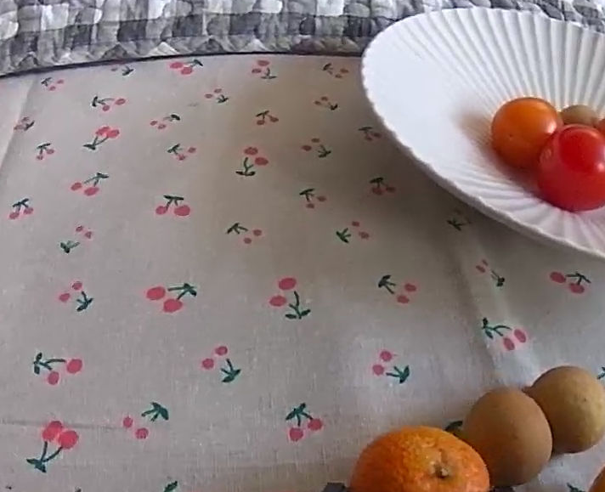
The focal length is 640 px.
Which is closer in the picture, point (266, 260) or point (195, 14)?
point (266, 260)

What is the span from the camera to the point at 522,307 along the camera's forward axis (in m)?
0.23

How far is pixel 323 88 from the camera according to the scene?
32.7 cm

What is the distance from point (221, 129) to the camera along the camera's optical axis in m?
0.30

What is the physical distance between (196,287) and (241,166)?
0.07 meters

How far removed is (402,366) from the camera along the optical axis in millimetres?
202

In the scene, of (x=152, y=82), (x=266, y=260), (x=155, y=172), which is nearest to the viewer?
(x=266, y=260)

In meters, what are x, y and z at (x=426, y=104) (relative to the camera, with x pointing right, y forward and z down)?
(0.054, 0.279, -0.065)

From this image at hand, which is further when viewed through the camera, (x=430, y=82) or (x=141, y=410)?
(x=430, y=82)

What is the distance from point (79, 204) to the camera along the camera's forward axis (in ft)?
0.85

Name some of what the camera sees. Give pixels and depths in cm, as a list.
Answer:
- ribbed white plate [428, 59]: 30.3 cm

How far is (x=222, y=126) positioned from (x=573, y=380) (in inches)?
7.79

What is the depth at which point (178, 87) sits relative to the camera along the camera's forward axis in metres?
0.33

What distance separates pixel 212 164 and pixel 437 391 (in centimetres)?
14.2

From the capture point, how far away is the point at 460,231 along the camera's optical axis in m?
0.25

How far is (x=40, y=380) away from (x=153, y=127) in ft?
0.47

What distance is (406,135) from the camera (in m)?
0.23

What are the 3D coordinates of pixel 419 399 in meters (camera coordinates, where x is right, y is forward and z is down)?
(0.037, 0.193, 0.048)
